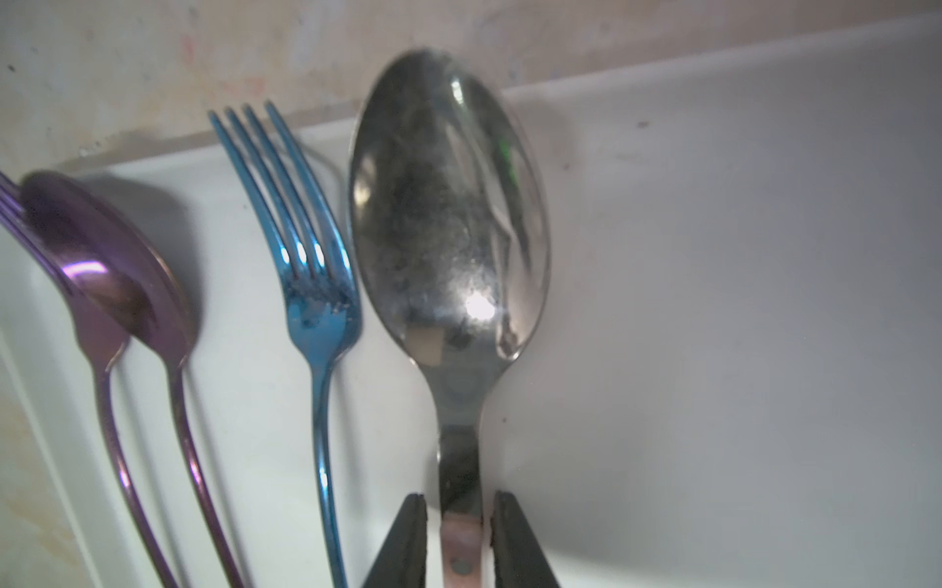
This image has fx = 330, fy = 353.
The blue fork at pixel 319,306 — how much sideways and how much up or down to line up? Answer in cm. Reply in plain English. Translate 3.7 centimetres left and 5.0 centimetres up.
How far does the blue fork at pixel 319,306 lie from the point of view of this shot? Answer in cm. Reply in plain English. 8.2 centimetres from the camera.
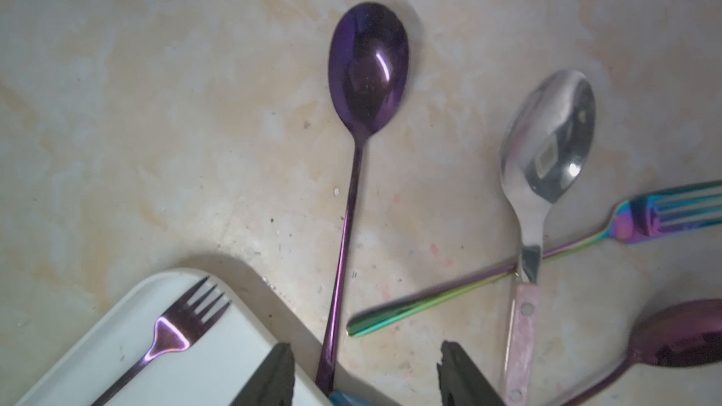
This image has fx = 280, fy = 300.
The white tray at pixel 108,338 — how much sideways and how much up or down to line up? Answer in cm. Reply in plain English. Translate 15.3 centimetres left and 6.0 centimetres down.
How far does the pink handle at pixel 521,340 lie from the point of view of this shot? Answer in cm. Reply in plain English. 15.3 centimetres from the camera.
